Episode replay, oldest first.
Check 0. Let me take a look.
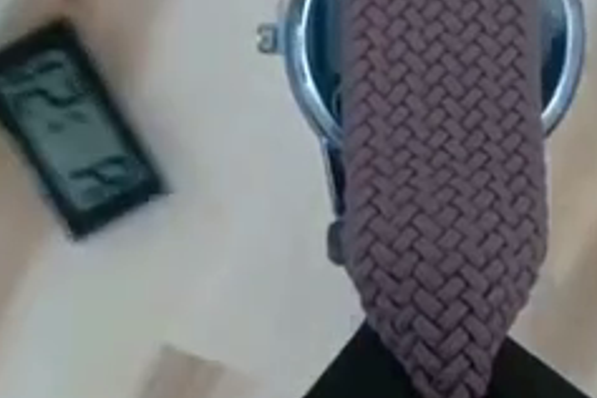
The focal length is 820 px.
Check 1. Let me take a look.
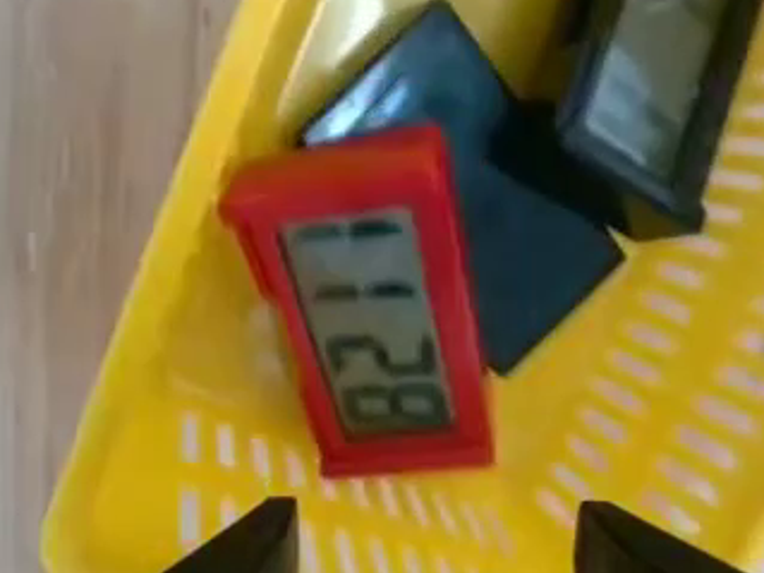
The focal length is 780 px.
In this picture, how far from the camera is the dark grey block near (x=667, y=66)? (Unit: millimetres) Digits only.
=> 132
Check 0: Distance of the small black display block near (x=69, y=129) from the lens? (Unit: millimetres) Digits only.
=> 245
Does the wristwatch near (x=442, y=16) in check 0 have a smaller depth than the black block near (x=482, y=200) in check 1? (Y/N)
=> Y.
